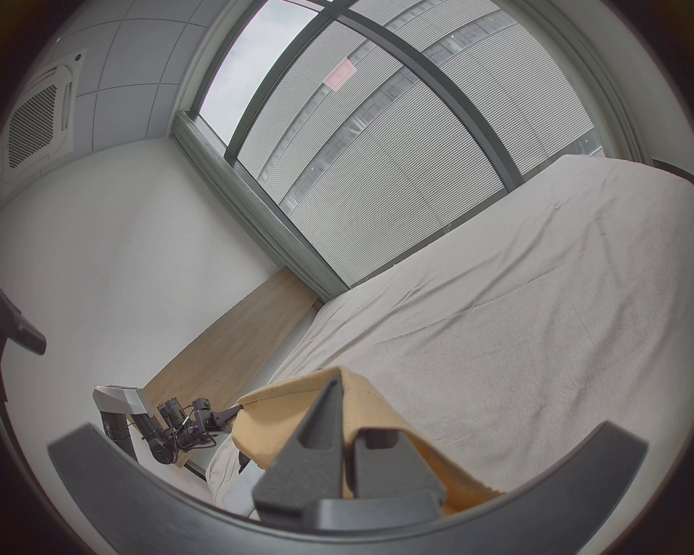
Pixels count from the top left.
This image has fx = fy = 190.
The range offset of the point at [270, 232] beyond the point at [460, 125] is 24 in.
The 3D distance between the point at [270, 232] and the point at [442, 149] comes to 51 in.
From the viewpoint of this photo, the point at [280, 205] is 58 in away.
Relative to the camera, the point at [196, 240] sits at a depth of 46 in.
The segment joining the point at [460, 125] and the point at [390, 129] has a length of 16 in.
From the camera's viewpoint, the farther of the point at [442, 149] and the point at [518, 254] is the point at [442, 149].
